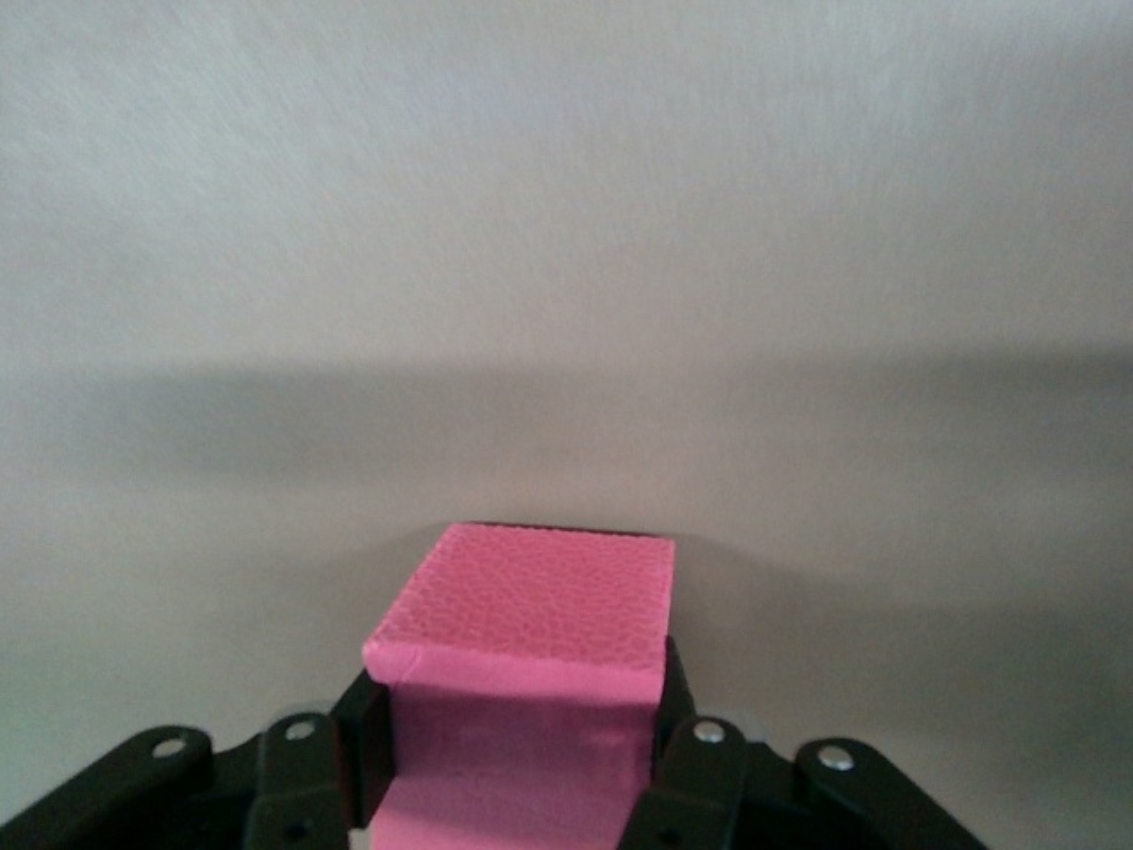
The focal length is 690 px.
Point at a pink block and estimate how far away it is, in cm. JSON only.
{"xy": [517, 650], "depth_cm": 12.5}
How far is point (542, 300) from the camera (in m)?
0.17
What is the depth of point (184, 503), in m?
0.19
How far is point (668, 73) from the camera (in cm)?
15.2
